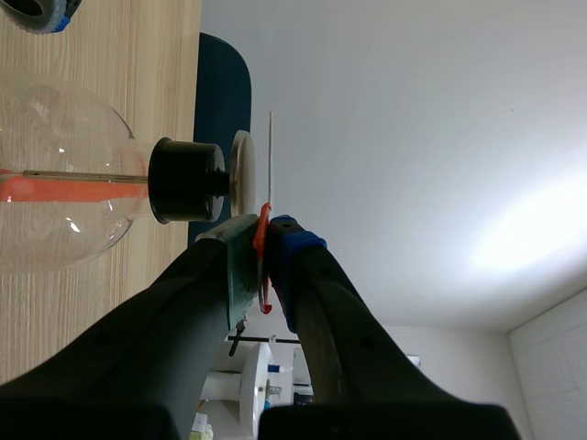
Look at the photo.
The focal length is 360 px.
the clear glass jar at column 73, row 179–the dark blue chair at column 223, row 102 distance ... 0.488 m
